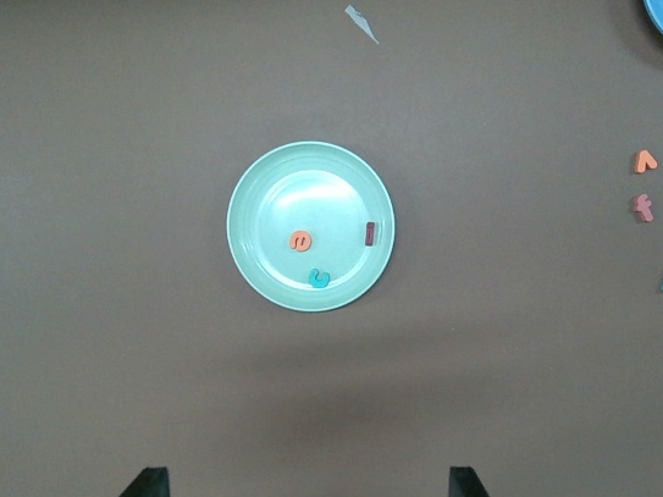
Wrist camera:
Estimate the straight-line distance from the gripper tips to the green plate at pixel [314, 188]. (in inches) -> 17.6 in
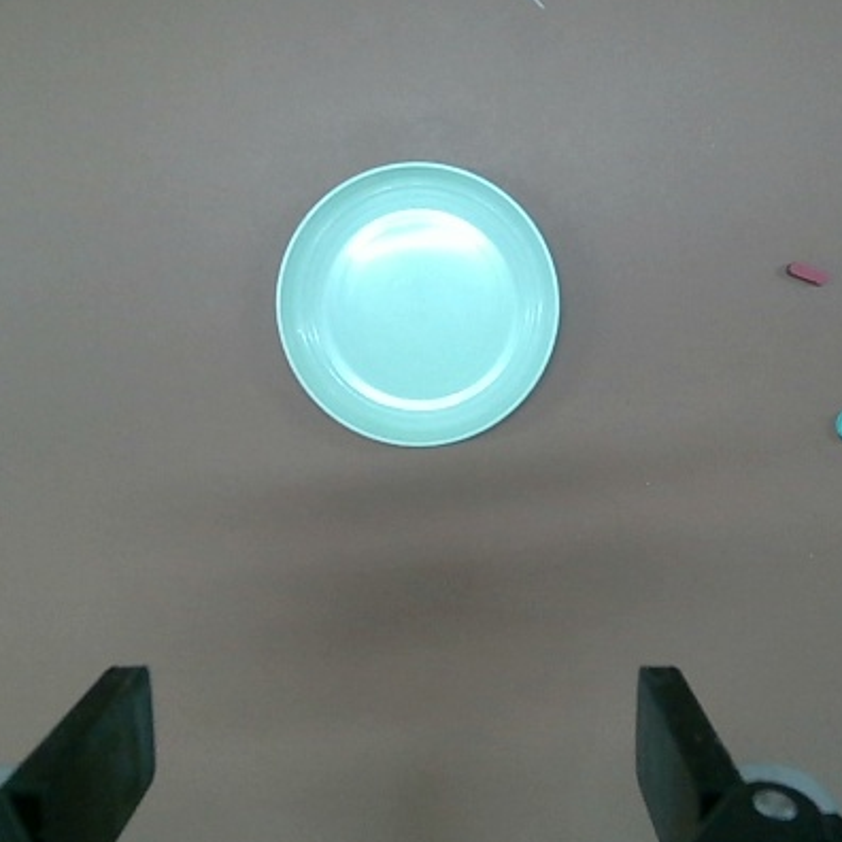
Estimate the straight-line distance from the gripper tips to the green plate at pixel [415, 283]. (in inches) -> 17.6 in
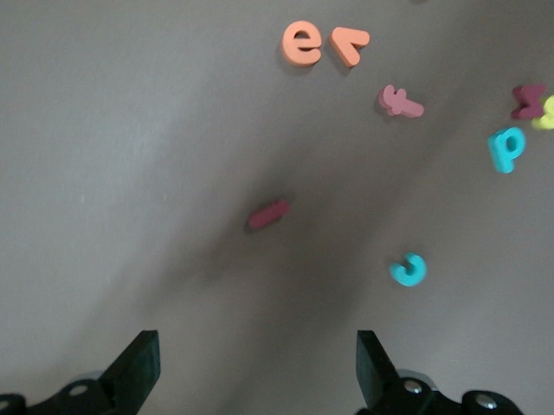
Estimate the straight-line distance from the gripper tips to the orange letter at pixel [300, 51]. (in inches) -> 6.7 in
